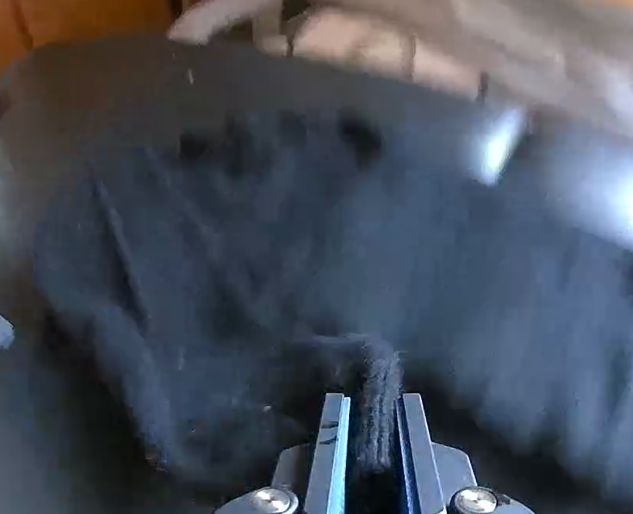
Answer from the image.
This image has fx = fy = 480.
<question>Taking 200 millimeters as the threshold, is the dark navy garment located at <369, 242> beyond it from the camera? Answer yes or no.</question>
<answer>yes</answer>
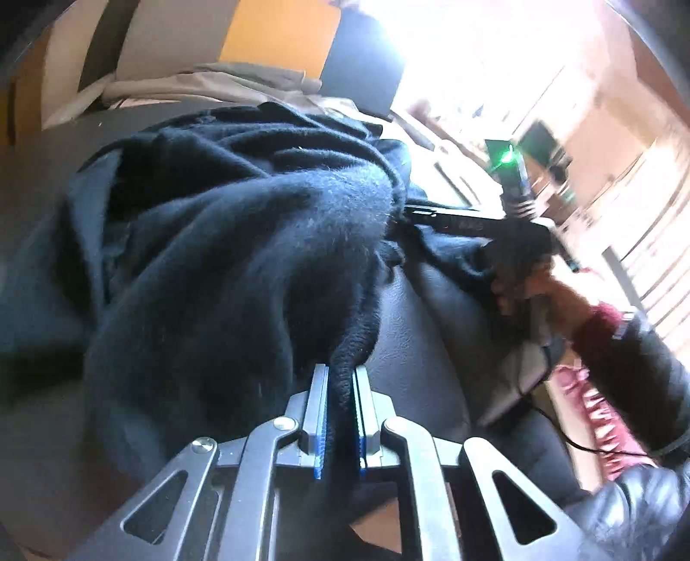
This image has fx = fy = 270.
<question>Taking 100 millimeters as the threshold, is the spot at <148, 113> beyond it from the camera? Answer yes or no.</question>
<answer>yes</answer>
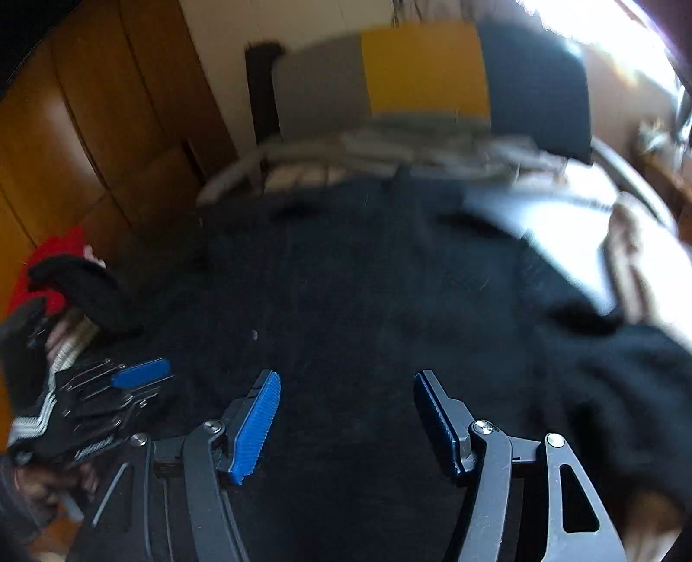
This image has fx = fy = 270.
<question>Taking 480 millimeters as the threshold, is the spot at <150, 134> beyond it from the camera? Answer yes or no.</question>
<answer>yes</answer>
